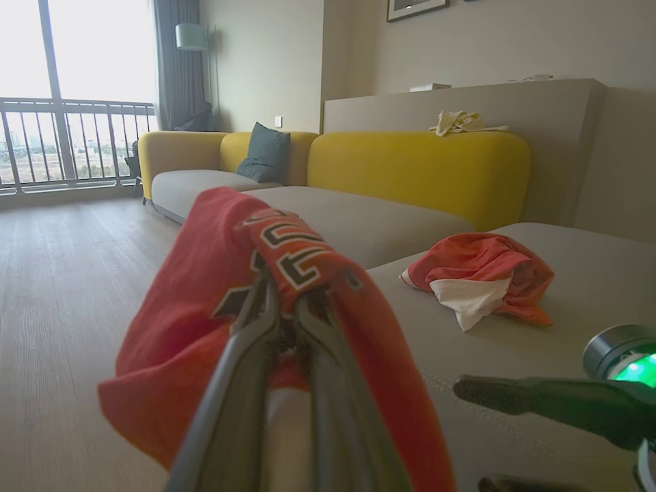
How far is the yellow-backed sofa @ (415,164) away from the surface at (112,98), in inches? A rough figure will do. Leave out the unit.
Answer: 124
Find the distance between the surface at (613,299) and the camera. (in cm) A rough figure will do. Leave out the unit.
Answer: 64
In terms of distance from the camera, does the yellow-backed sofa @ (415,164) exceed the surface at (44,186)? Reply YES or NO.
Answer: NO
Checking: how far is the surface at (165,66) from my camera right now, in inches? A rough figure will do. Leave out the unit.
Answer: 127
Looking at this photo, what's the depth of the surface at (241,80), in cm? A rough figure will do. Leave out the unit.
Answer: 305
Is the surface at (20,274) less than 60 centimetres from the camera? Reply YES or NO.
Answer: NO
